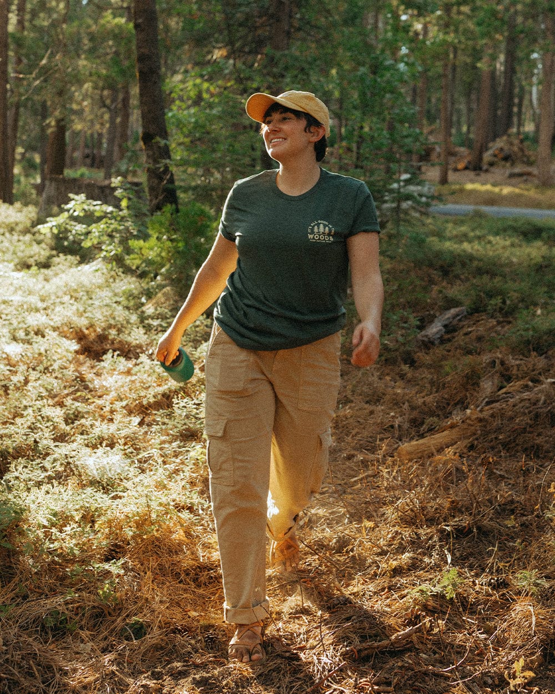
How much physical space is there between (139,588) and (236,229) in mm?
1763

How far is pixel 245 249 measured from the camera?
3107mm

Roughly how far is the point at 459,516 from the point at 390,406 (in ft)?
6.74

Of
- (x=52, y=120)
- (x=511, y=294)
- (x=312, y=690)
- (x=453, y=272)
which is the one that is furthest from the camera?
(x=52, y=120)

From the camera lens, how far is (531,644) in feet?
9.89

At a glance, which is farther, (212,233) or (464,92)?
(464,92)

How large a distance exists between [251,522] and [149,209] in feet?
28.2

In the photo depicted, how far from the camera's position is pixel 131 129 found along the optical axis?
167 feet

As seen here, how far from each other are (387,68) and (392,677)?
865 centimetres

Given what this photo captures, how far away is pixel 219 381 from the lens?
3.12 meters

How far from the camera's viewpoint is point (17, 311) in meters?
7.77

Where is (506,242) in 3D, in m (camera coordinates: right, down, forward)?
(3.73, -1.70, 11.74)

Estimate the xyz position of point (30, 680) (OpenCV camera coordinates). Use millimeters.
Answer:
(-962, 1299, 2811)

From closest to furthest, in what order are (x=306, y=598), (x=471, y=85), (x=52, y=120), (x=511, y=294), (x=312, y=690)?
(x=312, y=690)
(x=306, y=598)
(x=511, y=294)
(x=52, y=120)
(x=471, y=85)

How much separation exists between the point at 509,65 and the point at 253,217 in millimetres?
37021

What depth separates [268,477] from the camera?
3.16 meters

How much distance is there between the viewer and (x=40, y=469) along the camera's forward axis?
436 cm

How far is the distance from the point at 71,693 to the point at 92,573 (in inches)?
28.0

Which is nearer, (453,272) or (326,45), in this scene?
(453,272)

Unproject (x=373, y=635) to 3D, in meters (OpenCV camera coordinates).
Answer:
(0.43, 1.28, 3.18)

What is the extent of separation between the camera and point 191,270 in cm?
870

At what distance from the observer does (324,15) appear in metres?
13.2

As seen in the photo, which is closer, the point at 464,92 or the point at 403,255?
the point at 403,255
